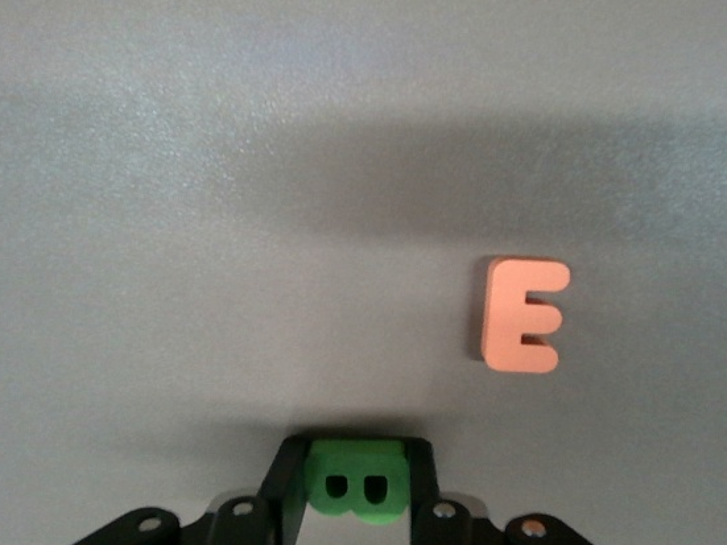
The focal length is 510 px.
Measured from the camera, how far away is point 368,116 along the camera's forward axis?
5.42 inches

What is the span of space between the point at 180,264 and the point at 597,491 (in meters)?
0.146

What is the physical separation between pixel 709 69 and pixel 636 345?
77 millimetres

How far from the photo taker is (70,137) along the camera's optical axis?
0.143 meters

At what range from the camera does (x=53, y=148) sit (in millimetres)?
144

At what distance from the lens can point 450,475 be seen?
6.23 inches

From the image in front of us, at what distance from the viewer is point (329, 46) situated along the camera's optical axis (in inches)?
5.30

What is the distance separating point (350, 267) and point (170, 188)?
54 millimetres

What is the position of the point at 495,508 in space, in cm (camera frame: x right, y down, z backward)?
(4.3, 7.6, -16.0)

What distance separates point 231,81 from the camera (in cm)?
13.8

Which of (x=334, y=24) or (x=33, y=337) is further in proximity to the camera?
(x=33, y=337)

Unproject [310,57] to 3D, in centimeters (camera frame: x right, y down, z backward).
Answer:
(-1.4, -5.6, -13.5)

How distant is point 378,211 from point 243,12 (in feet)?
0.201

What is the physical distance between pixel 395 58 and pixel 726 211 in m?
0.100

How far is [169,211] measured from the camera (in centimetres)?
14.6

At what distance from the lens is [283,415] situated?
15.7cm

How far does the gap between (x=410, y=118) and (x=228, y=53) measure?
5.0 cm

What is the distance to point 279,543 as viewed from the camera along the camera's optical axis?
12.4cm

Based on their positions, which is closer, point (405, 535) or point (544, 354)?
point (544, 354)

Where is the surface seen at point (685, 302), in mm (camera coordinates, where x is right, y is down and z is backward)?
(93, 9, -143)
